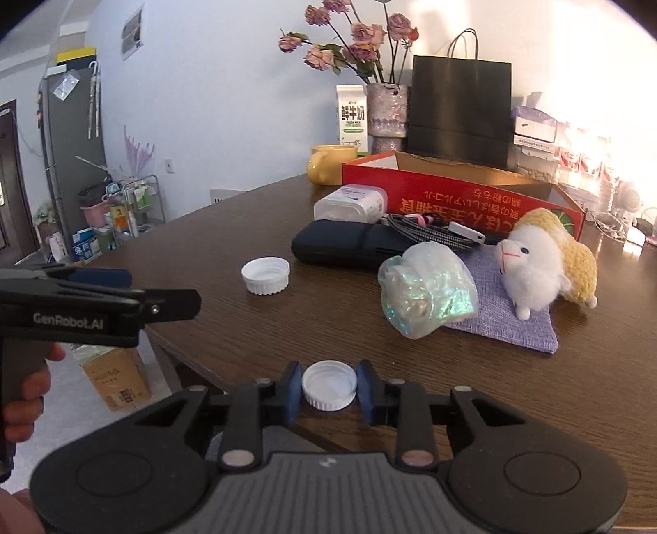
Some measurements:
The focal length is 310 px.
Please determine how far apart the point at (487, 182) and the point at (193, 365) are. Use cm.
approx. 55.0 cm

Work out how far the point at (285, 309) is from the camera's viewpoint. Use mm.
approx. 231 mm

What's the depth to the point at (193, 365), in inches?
approx. 7.4 in

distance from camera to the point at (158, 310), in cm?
approx. 13.5 cm

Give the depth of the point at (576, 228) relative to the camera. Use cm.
approx. 26.6 cm

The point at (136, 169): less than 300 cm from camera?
yes

